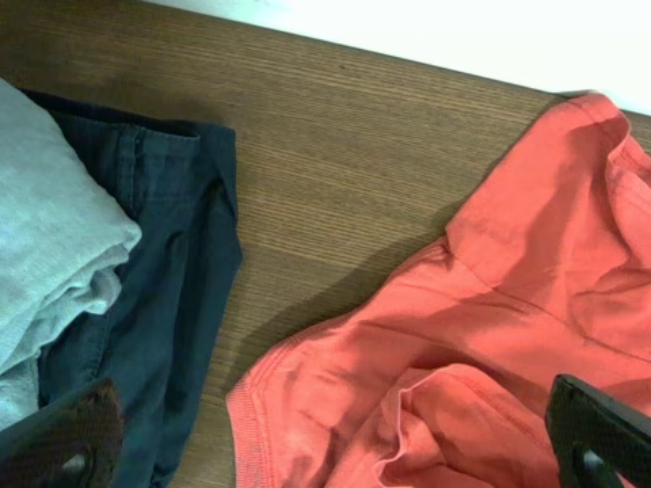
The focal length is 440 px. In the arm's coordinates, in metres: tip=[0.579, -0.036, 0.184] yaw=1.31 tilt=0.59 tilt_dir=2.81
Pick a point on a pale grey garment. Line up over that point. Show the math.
Pale grey garment: pixel (18, 232)
Spot straight below the gripper: (322, 338)
Error right in the picture ~ -0.138 m
Error up in the picture ~ 0.051 m
Picture right, in the arm's axes = (cos(yaw), sin(yaw)) = (cos(1.31), sin(1.31)) = (0.258, 0.966)
Picture up, in the arm's axes = (-sin(yaw), cos(yaw)) = (-0.966, 0.258)
Move = error right * picture right + error up * picture up = -0.138 * (0.258, 0.966) + 0.051 * (-0.966, 0.258) = (-0.085, -0.120) m
Target = tip + move = (0.579, -0.036) + (-0.085, -0.120) = (0.494, -0.156) m
Distance to move = sqrt((-0.085)**2 + (-0.120)**2) = 0.147 m
Lined up before the move (within 0.02 m)? 0.147 >= 0.02, so no
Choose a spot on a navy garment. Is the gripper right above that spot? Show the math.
Navy garment: pixel (160, 163)
Spot straight below the gripper: (322, 338)
Error right in the picture ~ -0.090 m
Error up in the picture ~ 0.096 m
Picture right, in the arm's axes = (cos(yaw), sin(yaw)) = (cos(1.31), sin(1.31)) = (0.258, 0.966)
Picture up, in the arm's axes = (-sin(yaw), cos(yaw)) = (-0.966, 0.258)
Move = error right * picture right + error up * picture up = -0.090 * (0.258, 0.966) + 0.096 * (-0.966, 0.258) = (-0.116, -0.062) m
Target = tip + move = (0.579, -0.036) + (-0.116, -0.062) = (0.463, -0.098) m
Distance to move = sqrt((-0.116)**2 + (-0.062)**2) = 0.132 m
Lined up (within 0.02 m)? 0.132 >= 0.02, so no
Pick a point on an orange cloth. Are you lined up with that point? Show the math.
Orange cloth: pixel (585, 277)
Spot straight below the gripper: (322, 338)
Error right in the picture ~ 0.171 m
Error up in the picture ~ 0.041 m
Picture right, in the arm's axes = (cos(yaw), sin(yaw)) = (cos(1.31), sin(1.31)) = (0.258, 0.966)
Picture up, in the arm's axes = (-sin(yaw), cos(yaw)) = (-0.966, 0.258)
Move = error right * picture right + error up * picture up = 0.171 * (0.258, 0.966) + 0.041 * (-0.966, 0.258) = (0.005, 0.176) m
Target = tip + move = (0.579, -0.036) + (0.005, 0.176) = (0.584, 0.140) m
Distance to move = sqrt(0.005**2 + 0.176**2) = 0.176 m
Lined up (within 0.02 m)? 0.176 >= 0.02, so no
